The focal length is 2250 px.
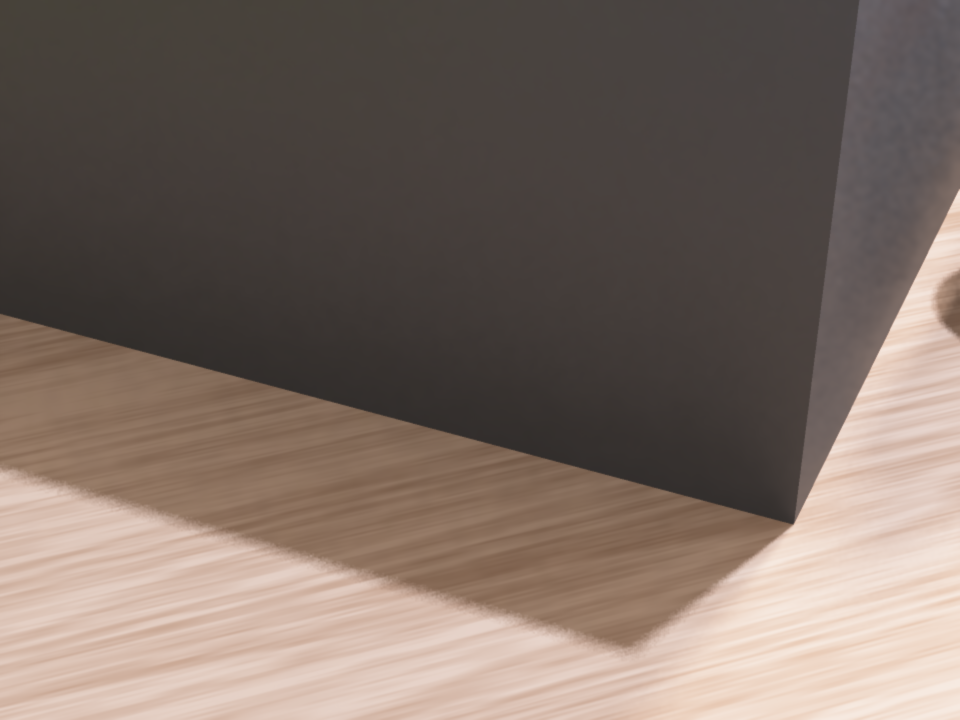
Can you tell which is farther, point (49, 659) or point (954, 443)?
point (954, 443)

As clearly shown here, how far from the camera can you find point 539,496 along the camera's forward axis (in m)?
0.745

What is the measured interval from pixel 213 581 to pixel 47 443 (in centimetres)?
9.5

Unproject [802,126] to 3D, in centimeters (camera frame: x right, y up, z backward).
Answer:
(9.4, 6.8, -65.8)

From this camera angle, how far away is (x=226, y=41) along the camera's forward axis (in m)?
0.724

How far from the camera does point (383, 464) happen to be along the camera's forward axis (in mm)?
758

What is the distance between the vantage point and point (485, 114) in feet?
2.293

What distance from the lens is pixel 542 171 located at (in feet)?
2.302

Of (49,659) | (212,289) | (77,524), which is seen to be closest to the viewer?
(49,659)

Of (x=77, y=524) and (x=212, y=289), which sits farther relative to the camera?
(x=212, y=289)

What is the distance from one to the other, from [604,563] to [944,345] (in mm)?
182

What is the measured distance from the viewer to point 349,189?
73.5 cm

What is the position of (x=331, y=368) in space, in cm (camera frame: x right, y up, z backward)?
(-5.1, -0.3, -77.9)

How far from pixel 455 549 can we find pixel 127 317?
16.3cm

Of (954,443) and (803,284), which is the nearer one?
(803,284)

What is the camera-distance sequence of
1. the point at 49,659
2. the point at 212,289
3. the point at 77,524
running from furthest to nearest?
1. the point at 212,289
2. the point at 77,524
3. the point at 49,659

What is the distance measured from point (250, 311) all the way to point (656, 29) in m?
0.195

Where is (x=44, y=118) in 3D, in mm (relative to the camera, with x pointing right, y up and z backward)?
(-149, 83, -771)

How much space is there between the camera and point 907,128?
0.760m

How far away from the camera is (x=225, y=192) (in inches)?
29.78

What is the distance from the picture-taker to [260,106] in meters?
0.732

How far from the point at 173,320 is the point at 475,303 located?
121mm

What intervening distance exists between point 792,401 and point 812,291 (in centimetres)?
4.2
